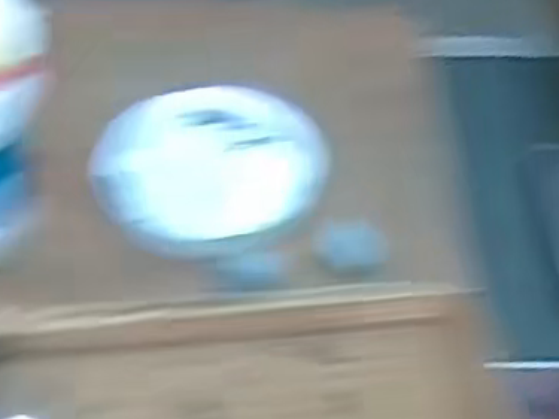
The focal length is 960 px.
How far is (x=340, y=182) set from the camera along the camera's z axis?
0.669 m

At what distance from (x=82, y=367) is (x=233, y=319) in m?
0.088

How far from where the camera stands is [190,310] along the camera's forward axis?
0.529 m

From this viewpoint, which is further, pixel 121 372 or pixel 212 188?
pixel 212 188

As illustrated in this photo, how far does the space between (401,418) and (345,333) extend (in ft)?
0.182

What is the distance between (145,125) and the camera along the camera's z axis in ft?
2.031

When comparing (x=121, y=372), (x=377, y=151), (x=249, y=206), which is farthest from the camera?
(x=377, y=151)

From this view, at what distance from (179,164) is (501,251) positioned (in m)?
0.219

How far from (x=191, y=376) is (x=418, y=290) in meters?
0.134

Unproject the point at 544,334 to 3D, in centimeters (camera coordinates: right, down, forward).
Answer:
(16.1, 7.7, 59.4)

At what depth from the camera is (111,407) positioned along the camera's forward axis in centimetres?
49.2

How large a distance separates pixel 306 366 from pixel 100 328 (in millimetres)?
114

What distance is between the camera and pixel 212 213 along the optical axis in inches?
23.44

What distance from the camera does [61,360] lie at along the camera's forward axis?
0.492 metres

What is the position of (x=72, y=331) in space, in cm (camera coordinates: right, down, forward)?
(-11.0, 6.5, 50.0)

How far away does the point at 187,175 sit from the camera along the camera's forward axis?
1.983 feet

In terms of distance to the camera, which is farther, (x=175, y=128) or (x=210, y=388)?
(x=175, y=128)

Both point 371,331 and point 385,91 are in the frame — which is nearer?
point 371,331

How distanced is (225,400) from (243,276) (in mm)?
84

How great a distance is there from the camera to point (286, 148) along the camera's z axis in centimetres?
62.2

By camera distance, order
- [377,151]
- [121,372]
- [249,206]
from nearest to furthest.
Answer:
[121,372] < [249,206] < [377,151]

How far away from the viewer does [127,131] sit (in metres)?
0.613

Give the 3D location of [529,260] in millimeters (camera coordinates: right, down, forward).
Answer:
(162, 33, 635)
